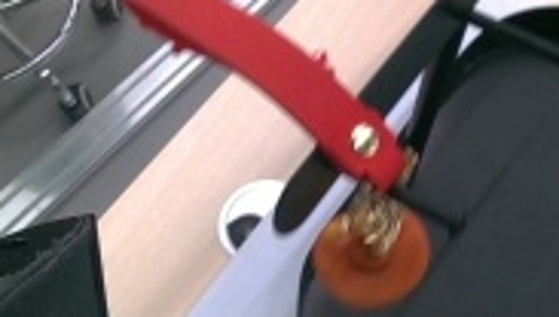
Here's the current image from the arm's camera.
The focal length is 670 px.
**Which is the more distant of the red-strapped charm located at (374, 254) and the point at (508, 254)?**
point at (508, 254)

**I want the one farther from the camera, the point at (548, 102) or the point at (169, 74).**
point at (169, 74)

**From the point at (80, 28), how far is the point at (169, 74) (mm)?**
208

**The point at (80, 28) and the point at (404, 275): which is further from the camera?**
point at (80, 28)

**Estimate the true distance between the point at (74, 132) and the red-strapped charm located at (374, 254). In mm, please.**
1023

